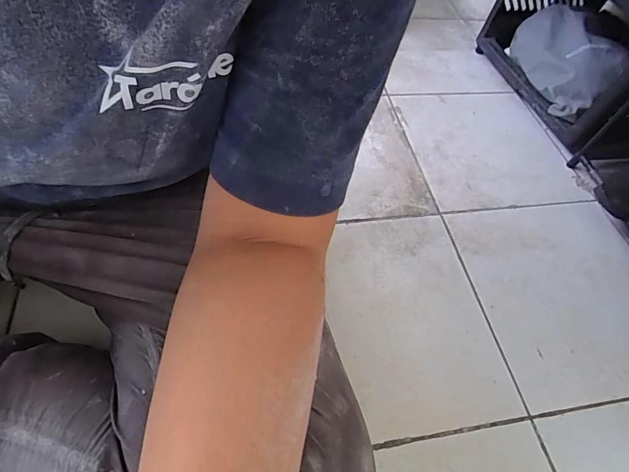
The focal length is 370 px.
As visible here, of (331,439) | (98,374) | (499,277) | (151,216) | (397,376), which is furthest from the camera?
(499,277)

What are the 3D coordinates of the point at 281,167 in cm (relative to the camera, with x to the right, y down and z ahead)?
(-1.9, -3.8, 20.8)

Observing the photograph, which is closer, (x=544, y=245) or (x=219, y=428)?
(x=219, y=428)

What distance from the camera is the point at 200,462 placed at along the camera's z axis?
0.150m

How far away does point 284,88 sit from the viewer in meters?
0.189

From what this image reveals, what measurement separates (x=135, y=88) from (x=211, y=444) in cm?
16.4

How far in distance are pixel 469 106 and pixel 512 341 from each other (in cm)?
49.8

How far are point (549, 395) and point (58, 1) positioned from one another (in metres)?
0.582

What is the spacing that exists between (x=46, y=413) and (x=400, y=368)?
36.6 centimetres

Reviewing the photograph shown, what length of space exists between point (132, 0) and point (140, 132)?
6.6cm

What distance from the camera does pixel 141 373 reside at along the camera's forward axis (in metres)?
0.239

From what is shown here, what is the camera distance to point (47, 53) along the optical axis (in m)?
0.165

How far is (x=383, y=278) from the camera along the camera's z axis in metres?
0.533

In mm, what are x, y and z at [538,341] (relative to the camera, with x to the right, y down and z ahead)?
(300, 141, 512)

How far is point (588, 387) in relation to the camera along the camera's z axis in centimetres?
47.5

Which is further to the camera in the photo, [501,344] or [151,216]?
[501,344]

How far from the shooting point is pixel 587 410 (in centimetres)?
46.4

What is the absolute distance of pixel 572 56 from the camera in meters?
0.738

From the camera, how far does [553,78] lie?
73.8 cm

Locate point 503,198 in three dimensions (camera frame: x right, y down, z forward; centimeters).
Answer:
(32.1, -6.5, 64.5)

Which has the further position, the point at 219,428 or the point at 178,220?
the point at 178,220

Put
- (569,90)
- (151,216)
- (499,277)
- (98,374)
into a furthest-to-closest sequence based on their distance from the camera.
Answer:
(569,90)
(499,277)
(151,216)
(98,374)

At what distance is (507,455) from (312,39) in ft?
1.560
